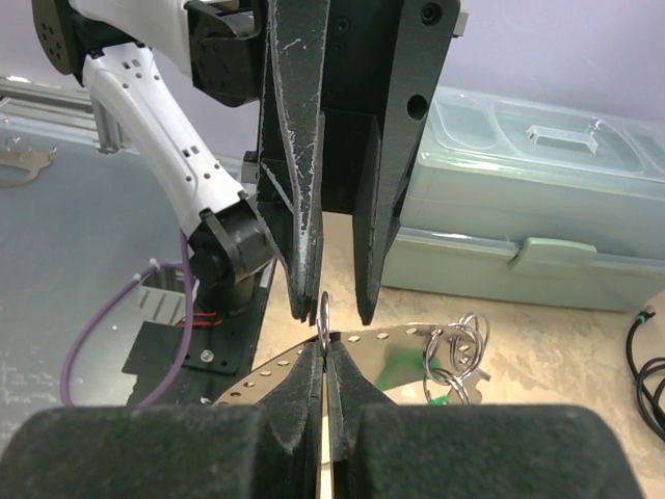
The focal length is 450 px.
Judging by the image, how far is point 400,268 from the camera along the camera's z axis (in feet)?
1.896

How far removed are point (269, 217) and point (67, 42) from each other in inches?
13.97

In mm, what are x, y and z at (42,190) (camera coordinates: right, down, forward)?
(-406, -82, 625)

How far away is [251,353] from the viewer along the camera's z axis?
0.505 meters

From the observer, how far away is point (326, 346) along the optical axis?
127 mm

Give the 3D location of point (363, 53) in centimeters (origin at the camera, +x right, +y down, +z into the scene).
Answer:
(1.2, -7.5, 17.4)

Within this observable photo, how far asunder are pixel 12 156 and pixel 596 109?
2.789 feet

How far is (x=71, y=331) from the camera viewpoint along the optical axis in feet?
1.588

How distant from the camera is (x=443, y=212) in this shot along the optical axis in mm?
519

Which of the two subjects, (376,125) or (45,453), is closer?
(45,453)

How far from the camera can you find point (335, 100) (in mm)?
184

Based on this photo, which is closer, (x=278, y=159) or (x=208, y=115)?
(x=278, y=159)

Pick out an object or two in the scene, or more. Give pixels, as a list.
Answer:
- green-tagged key (439, 390)

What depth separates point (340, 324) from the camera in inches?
21.99

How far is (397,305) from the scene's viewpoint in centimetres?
59.7

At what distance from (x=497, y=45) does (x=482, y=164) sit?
0.223 metres

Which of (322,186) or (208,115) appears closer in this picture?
(322,186)

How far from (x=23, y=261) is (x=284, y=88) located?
52.3 centimetres
